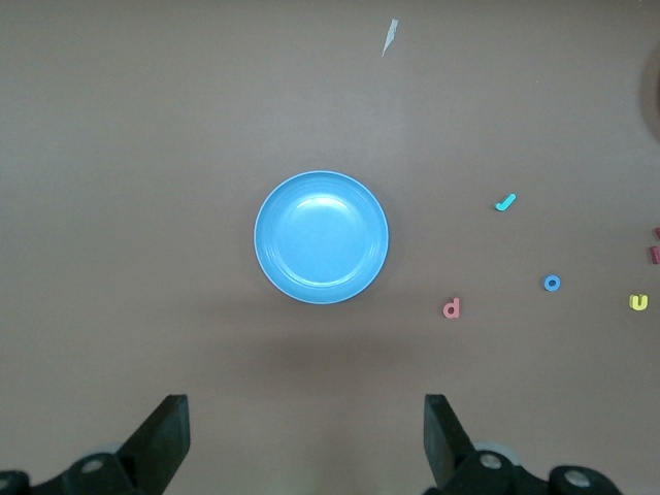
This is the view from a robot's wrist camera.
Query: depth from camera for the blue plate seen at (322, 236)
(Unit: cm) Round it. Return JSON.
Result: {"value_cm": 61}
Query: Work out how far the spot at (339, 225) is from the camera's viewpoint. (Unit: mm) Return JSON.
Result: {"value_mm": 606}
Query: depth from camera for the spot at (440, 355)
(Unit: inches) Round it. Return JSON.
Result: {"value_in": 25}
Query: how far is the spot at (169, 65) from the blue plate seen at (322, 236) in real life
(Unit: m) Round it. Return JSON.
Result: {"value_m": 0.33}
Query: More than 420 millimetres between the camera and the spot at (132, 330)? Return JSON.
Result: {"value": true}
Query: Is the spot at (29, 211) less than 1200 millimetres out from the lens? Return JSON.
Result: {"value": true}
